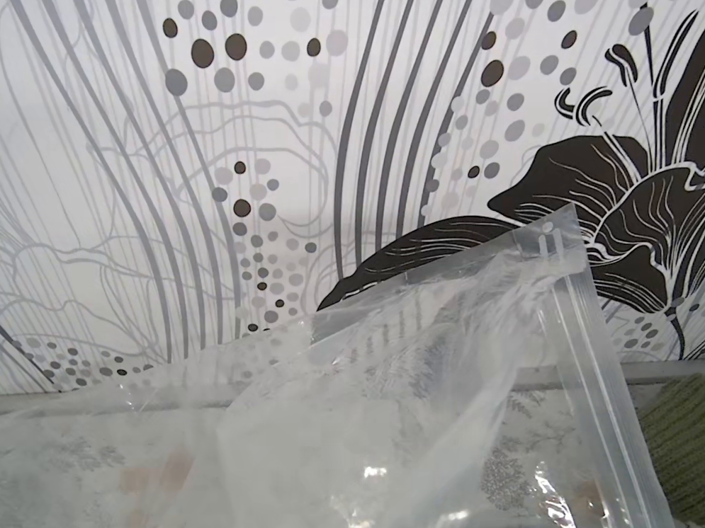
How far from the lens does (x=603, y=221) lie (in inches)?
18.41

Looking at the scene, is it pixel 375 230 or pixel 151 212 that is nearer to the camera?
pixel 151 212

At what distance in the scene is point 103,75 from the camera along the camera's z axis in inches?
12.16

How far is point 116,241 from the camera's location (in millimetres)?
391

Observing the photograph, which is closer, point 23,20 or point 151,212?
point 23,20

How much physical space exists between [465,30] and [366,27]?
0.210ft

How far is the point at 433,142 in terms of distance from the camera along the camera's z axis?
38.7cm

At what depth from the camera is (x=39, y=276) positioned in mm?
399

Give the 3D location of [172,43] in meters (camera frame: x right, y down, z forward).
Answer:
(-0.115, -0.128, 0.307)

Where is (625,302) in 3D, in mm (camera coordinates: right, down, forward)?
(277, 43, 541)

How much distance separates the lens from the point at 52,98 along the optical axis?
311 millimetres

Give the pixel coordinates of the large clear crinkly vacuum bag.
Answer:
(407, 492)

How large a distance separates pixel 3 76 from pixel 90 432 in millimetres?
323

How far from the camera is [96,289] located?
1.376 feet

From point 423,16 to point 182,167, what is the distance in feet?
0.621

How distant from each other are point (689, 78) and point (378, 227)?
0.763 ft

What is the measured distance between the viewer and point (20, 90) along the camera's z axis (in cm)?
30.3

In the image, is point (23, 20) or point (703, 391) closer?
point (23, 20)
